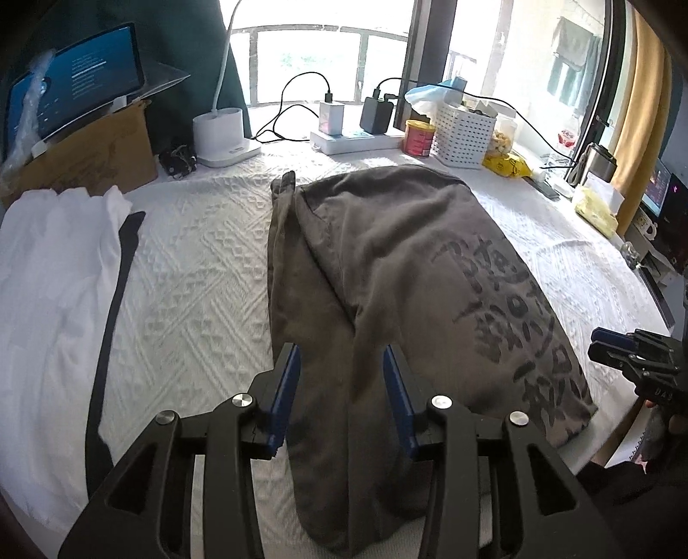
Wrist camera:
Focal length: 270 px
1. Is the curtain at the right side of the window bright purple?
No, the curtain on the right is a yellowish tan.
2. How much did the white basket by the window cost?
The photo can't show what the basket cost.
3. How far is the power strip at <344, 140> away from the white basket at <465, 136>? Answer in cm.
20.8
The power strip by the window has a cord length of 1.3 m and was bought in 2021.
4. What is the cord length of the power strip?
The power strip's cord length is 1.3 m.
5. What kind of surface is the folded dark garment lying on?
It is lying on a surface covered with a white textured cloth.
